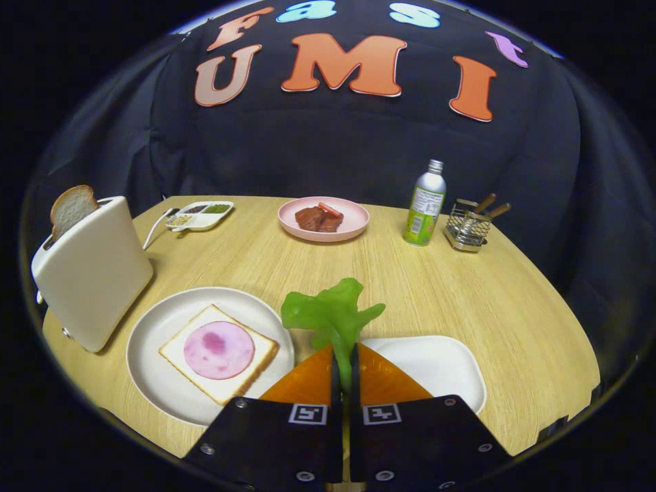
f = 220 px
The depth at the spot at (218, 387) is 0.141 m.
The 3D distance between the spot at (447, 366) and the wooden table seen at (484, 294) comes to 0.199 m.
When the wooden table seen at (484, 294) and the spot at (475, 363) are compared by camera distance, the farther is the wooden table seen at (484, 294).
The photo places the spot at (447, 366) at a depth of 0.180 m.
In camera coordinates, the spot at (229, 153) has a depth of 0.730 m.
